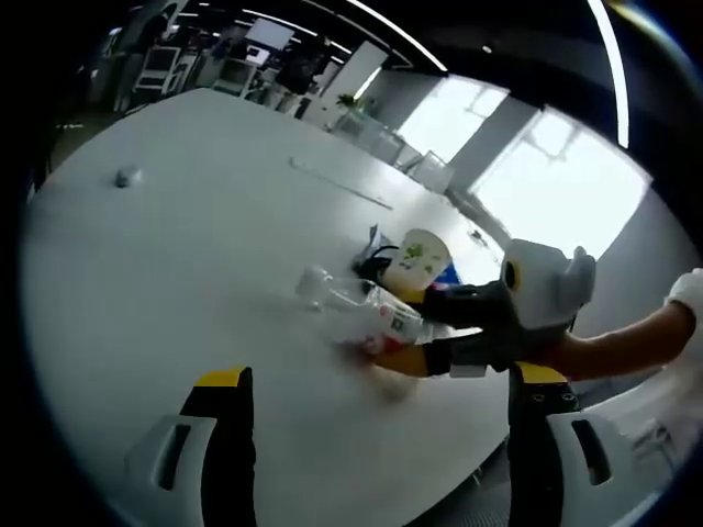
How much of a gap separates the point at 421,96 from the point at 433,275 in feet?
16.38

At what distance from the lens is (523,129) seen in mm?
2127

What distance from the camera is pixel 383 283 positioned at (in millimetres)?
293

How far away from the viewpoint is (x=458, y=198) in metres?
2.36

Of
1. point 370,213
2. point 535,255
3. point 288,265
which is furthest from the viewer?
point 370,213

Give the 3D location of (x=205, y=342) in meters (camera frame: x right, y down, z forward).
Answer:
(-0.126, 0.053, 0.134)

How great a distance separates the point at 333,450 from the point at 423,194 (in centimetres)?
111.9

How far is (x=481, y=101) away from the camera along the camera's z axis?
2.70 meters

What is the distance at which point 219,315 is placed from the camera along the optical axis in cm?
15.5

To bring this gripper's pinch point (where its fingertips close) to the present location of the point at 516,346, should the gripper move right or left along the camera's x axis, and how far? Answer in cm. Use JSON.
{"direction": "right", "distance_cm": 12.1}

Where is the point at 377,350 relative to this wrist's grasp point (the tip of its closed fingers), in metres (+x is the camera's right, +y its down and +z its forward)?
(0.004, 0.021, 0.076)

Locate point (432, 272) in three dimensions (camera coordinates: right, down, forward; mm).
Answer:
(73, 2, 292)

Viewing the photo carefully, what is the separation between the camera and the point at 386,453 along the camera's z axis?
0.505 ft

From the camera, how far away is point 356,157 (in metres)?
0.84

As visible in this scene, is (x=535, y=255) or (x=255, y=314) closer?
(x=535, y=255)

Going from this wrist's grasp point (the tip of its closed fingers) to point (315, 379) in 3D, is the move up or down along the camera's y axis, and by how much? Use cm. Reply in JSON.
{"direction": "down", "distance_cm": 3.9}

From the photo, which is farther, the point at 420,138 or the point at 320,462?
the point at 420,138

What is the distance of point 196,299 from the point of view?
14.8cm

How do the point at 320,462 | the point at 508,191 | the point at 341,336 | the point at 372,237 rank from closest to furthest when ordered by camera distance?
the point at 320,462 < the point at 341,336 < the point at 372,237 < the point at 508,191

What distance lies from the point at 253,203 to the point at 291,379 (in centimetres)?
23.3

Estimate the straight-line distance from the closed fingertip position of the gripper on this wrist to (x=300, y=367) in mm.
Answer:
81

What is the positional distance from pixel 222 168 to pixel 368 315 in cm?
31.9

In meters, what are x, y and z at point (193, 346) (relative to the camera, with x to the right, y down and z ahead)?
(-0.132, 0.055, 0.125)

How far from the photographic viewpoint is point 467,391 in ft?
0.90

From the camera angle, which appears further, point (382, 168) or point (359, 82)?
point (359, 82)

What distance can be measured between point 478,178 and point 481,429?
299.7 cm

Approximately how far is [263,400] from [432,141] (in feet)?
13.51
